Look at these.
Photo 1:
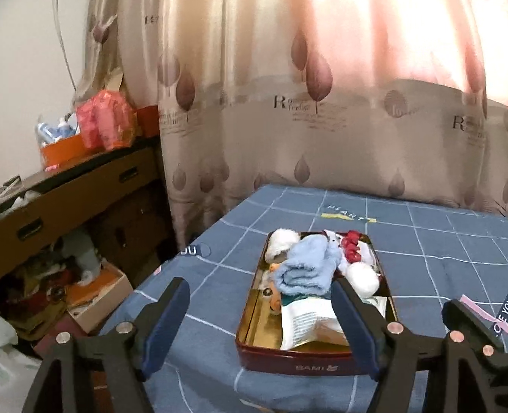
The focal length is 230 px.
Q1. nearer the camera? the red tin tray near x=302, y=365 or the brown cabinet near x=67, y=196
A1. The red tin tray.

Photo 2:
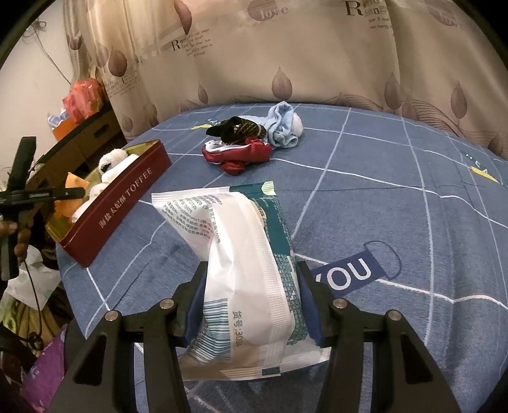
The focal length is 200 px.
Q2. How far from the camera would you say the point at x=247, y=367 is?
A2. 7.6cm.

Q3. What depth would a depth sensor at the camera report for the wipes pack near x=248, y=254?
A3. 8.8cm.

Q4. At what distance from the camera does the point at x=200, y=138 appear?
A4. 37.7cm.

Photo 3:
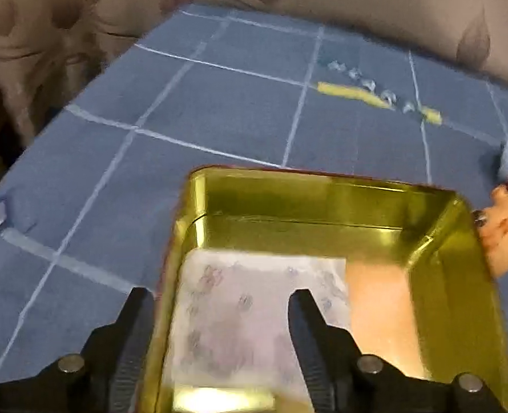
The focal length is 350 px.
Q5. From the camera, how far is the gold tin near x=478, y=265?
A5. 17.1cm.

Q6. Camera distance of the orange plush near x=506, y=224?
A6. 18.1cm.

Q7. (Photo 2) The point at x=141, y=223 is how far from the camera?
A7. 21.2cm.

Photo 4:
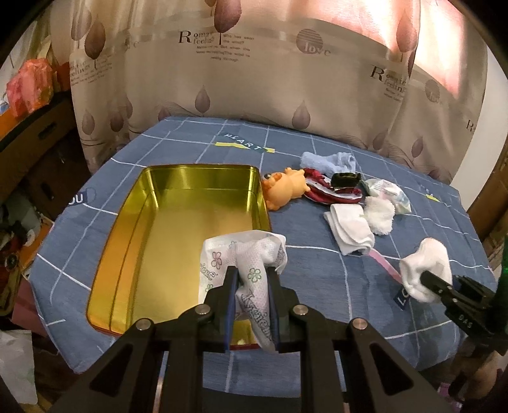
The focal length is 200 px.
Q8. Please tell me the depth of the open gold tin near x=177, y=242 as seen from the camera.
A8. 23.4cm.

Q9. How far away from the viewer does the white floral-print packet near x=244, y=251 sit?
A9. 12.1cm.

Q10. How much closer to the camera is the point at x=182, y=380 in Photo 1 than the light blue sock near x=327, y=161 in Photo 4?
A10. 15.0cm.

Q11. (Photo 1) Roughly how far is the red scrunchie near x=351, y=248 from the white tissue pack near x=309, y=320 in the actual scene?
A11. 15.8cm.

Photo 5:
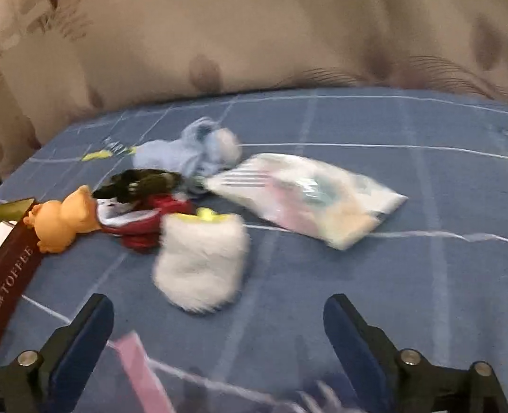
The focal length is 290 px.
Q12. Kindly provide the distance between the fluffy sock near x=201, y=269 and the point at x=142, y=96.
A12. 44.3cm.

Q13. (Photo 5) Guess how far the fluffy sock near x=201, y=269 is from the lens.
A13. 17.2cm.

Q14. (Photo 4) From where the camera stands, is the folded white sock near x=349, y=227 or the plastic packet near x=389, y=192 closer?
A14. The folded white sock.

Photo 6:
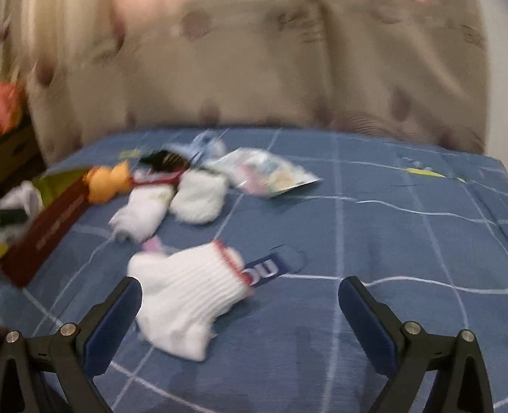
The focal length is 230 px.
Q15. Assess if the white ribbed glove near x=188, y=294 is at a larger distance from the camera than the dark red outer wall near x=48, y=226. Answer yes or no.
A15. No.

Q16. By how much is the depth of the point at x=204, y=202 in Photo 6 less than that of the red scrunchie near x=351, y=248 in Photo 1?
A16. 7.4cm.

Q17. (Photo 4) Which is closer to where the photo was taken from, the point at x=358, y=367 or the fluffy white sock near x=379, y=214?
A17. The point at x=358, y=367.

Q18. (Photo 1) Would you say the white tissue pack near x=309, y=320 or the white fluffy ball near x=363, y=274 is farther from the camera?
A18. The white fluffy ball.

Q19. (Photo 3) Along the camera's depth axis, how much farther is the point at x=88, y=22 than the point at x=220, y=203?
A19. 30.2cm.

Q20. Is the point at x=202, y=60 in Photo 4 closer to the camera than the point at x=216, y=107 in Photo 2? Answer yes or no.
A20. Yes.

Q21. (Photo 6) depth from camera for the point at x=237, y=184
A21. 31.0cm.

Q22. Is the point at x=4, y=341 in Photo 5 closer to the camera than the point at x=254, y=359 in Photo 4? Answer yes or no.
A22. No.

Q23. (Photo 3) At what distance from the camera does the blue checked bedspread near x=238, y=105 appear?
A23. 30.7cm.

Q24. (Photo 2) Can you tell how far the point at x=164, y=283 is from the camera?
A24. 14.6cm.

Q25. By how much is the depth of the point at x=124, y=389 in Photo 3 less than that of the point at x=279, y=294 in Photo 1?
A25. 18.4cm.

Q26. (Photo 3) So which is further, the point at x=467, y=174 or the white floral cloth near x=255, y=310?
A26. The point at x=467, y=174.

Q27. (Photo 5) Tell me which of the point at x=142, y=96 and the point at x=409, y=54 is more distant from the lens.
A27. The point at x=142, y=96.

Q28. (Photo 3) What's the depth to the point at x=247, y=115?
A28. 30.0cm.

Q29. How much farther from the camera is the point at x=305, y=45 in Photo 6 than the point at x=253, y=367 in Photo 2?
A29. 31.2cm.

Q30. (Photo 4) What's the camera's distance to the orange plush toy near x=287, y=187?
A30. 27.4cm.

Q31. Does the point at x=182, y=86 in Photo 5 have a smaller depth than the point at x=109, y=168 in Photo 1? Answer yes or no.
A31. Yes.

